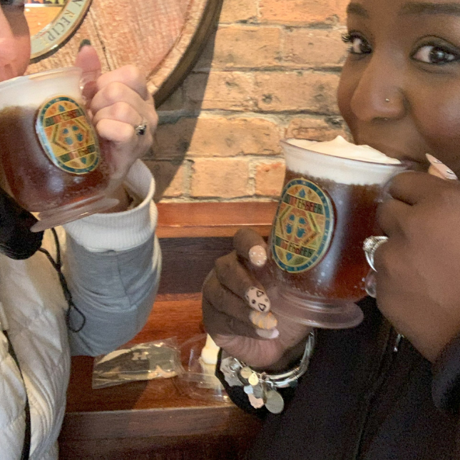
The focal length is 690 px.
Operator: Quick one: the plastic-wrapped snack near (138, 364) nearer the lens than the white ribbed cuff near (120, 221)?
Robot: nope
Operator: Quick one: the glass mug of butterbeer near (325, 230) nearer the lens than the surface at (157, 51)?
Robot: yep
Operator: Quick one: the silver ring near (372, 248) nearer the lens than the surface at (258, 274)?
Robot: yep
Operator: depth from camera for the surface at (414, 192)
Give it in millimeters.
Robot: 459 mm
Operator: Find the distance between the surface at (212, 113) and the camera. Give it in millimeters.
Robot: 879 mm
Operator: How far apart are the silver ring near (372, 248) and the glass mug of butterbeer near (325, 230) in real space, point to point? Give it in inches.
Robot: 1.4 in
